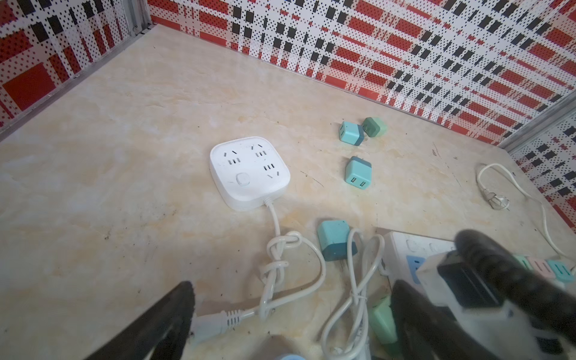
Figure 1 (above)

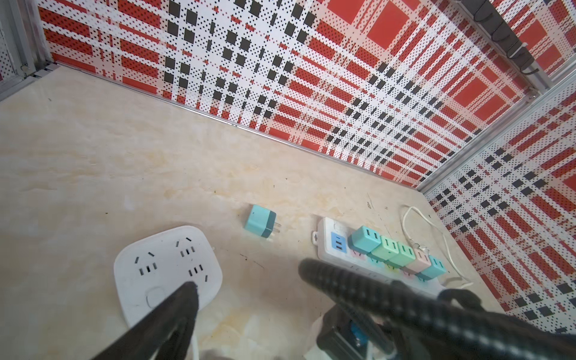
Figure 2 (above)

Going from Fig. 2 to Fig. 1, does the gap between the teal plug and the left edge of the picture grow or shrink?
grow

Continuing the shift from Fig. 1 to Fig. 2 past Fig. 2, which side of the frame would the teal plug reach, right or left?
left

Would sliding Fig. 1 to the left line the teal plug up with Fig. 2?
yes

